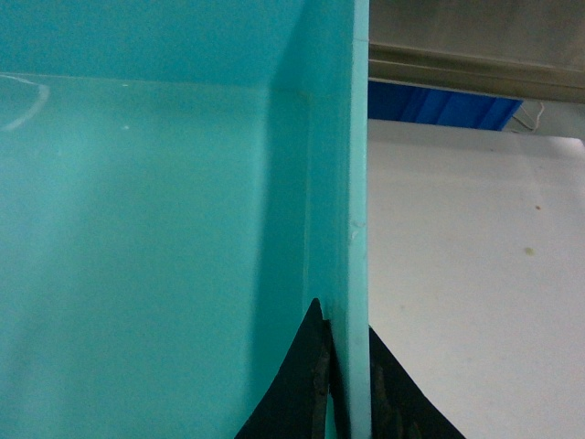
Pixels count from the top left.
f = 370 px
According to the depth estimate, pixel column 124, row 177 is 18 centimetres from the camera.
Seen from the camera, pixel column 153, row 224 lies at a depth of 18 centimetres.
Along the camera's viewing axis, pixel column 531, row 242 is 37 centimetres out.
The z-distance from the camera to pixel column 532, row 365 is 30 centimetres.
